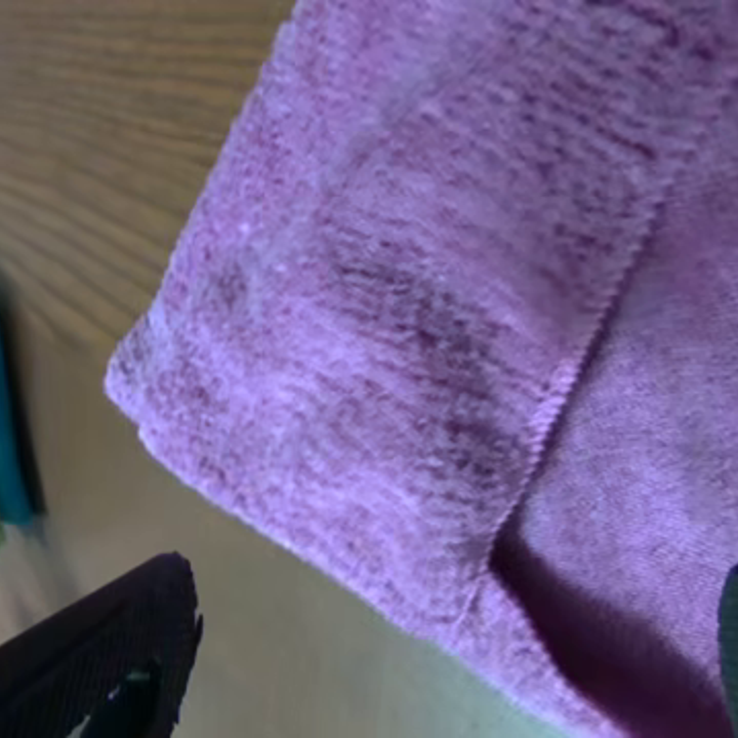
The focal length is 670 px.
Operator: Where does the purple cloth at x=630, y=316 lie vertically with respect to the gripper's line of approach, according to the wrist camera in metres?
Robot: 0.027 meters up
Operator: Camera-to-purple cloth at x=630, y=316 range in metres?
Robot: 0.128 meters
